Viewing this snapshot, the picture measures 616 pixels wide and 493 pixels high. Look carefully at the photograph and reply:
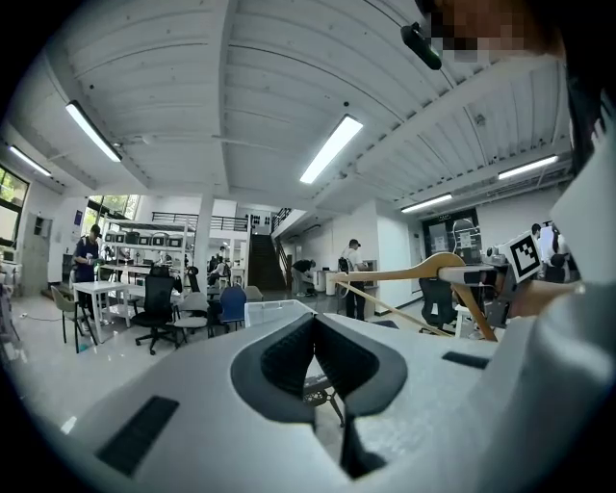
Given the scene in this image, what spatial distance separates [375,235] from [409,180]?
1.39 meters

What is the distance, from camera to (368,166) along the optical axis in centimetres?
189.4

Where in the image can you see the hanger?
(409, 273)

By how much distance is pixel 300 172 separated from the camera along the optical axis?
243.0 cm

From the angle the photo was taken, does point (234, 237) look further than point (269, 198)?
Yes

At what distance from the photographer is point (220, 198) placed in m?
2.76

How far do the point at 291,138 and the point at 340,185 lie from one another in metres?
1.22

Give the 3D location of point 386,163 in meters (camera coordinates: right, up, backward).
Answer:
(1.258, 1.327, -2.030)

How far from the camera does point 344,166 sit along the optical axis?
2.20m

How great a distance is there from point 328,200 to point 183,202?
7227mm

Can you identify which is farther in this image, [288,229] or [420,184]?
[288,229]

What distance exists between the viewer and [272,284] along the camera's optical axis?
531.5 centimetres

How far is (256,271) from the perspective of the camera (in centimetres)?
550.6

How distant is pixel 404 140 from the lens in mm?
1291

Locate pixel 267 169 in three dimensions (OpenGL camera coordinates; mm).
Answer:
(-735, 1301, -2322)

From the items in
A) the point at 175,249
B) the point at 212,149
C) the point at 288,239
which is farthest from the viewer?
the point at 288,239

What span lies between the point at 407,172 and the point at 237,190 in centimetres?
338.9

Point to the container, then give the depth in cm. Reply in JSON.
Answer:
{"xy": [273, 311], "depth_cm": 108.0}

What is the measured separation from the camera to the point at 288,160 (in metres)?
2.10
